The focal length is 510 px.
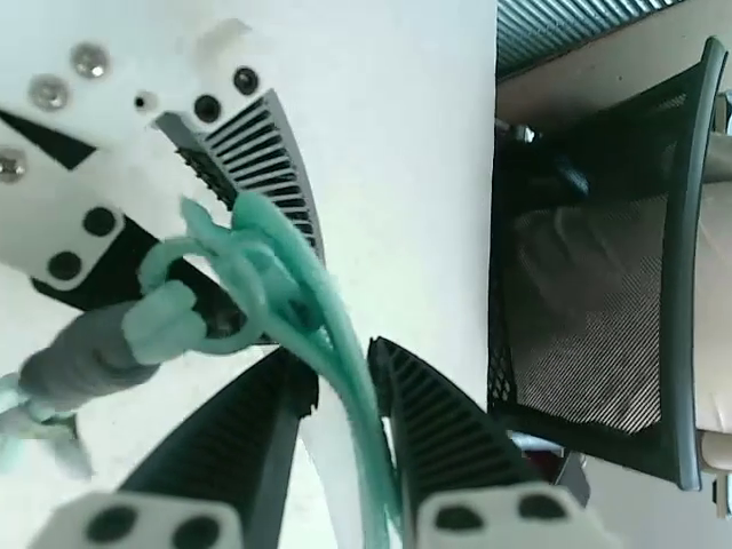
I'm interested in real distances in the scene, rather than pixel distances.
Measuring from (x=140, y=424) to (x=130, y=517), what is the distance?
0.878 ft

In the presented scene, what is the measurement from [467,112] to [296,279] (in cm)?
46.3

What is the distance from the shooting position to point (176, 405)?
32.6cm

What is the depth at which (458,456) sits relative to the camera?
0.090m

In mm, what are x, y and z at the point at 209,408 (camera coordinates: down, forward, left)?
(26, 102, 33)

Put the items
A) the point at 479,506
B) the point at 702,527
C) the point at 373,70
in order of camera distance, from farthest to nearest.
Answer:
the point at 702,527, the point at 373,70, the point at 479,506

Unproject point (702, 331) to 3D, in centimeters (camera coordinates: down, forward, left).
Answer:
(6.9, 63.5, -39.9)

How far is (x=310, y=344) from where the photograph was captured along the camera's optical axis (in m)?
0.115

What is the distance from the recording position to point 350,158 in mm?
421

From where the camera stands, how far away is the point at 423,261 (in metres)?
0.488

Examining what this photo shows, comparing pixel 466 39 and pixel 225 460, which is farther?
pixel 466 39

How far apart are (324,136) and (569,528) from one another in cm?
36.7

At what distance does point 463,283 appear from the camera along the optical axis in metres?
0.534

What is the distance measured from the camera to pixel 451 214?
517mm

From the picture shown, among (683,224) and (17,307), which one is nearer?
(17,307)

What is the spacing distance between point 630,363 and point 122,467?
55.4 cm

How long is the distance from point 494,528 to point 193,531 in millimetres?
41

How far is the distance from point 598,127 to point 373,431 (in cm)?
70.8

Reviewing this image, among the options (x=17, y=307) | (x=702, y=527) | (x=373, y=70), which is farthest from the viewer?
(x=702, y=527)

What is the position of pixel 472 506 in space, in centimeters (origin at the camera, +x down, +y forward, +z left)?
(3.3, 7.4, -1.4)

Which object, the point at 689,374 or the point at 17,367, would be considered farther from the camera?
the point at 689,374

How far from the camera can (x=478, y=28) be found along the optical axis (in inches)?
21.54

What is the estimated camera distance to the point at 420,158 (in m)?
0.484
